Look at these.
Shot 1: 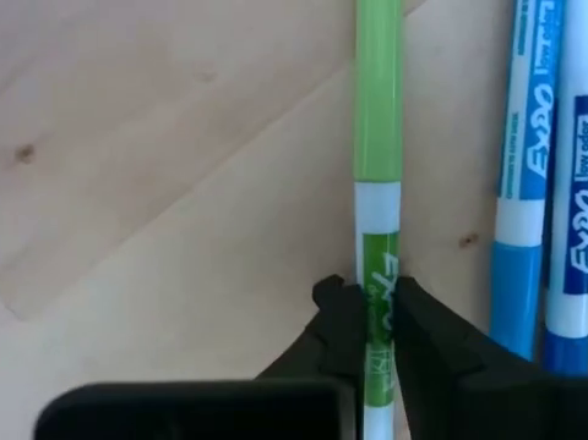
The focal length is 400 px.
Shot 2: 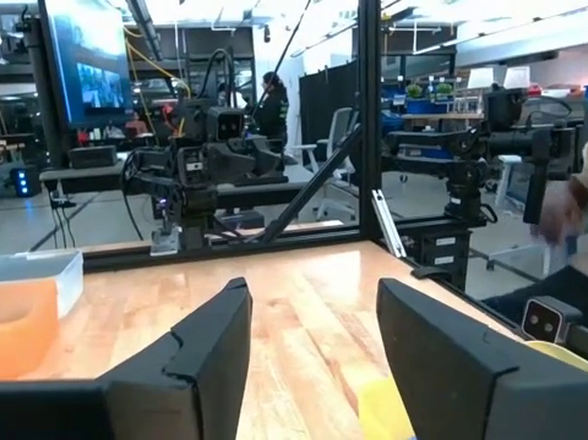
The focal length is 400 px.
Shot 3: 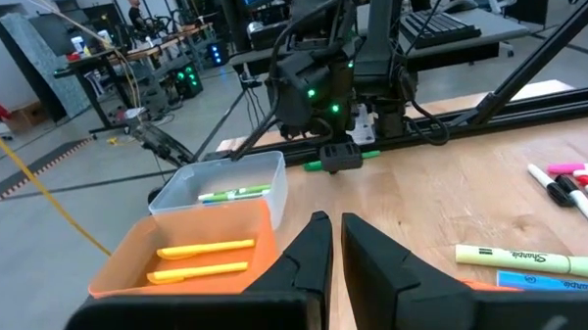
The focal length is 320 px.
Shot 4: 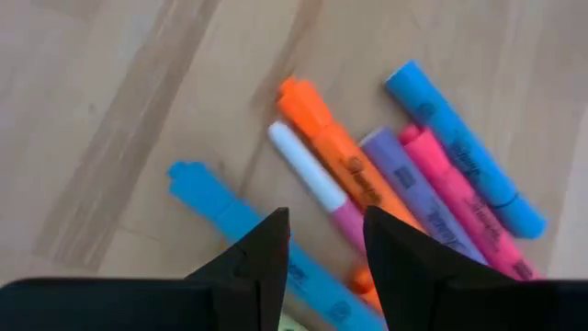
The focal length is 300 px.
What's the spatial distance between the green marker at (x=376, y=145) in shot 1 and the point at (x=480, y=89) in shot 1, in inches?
About 1.0 inches, straight-line.
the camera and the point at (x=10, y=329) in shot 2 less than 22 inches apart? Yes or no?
Yes.
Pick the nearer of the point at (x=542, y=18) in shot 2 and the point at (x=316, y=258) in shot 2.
It looks like the point at (x=316, y=258) in shot 2 is nearer.
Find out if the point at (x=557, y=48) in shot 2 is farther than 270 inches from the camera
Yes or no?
No.
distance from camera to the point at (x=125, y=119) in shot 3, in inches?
It's 152.5 inches away.
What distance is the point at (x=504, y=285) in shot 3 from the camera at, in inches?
Its depth is about 10.9 inches.
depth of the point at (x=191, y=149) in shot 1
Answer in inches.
3.7 inches or so.
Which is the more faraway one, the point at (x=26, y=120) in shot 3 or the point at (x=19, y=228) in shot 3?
I'd go with the point at (x=26, y=120) in shot 3.
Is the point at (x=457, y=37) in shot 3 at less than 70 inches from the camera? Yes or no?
Yes.
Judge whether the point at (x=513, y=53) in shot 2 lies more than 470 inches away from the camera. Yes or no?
No.
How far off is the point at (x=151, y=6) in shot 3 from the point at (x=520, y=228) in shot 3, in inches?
About 206.4 inches, straight-line.
